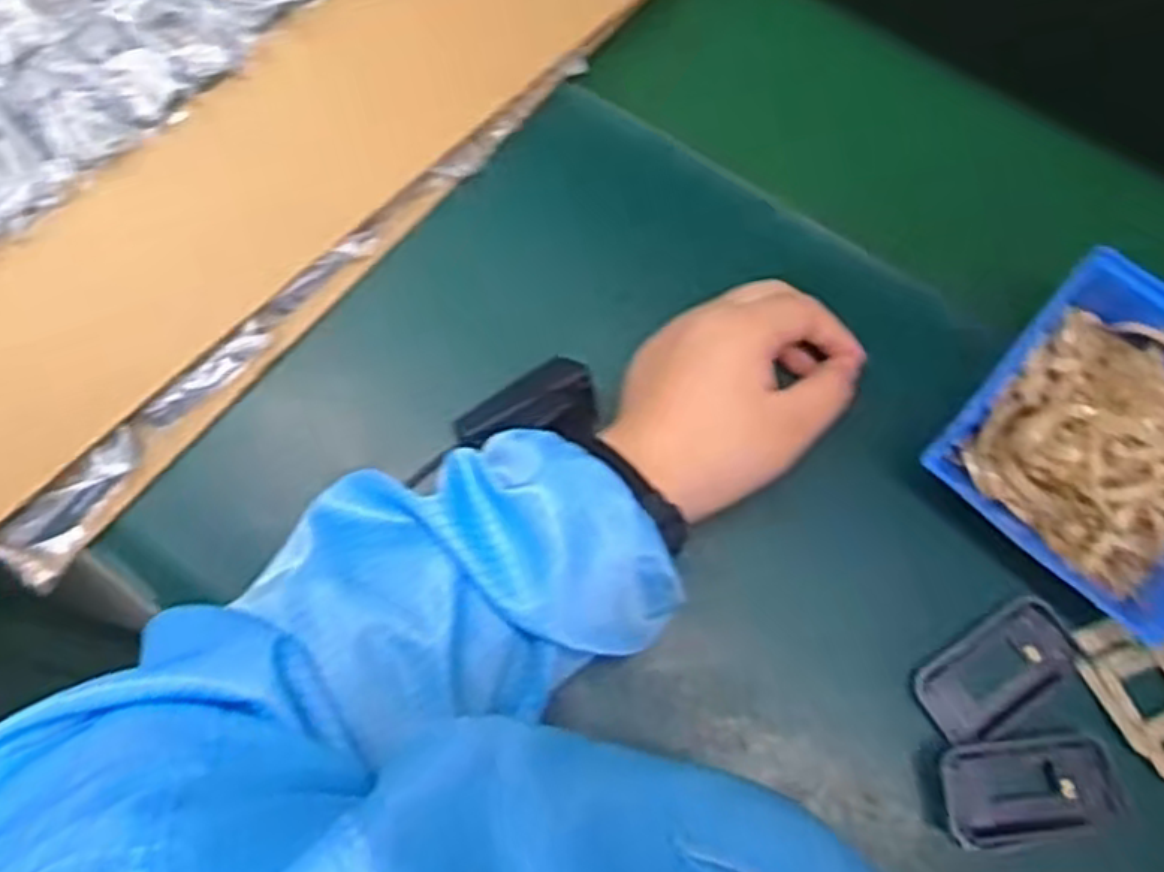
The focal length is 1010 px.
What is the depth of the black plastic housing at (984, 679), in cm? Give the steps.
Opposite edges: (931, 723), (1064, 624)
True span ~ 7.6 cm
Span in pixels = sqrt((1064 - 931)**2 + (723 - 624)**2) = 166 px
Distance = focal length * true span / span in pixels = 1010 * 7.6 / 166 = 46.2 cm
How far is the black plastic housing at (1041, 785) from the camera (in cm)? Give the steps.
Opposite edges: (942, 803), (1115, 778)
True span ~ 7.7 cm
Span in pixels = sqrt((1115 - 942)**2 + (803 - 778)**2) = 175 px
Distance = focal length * true span / span in pixels = 1010 * 7.7 / 175 = 44.4 cm
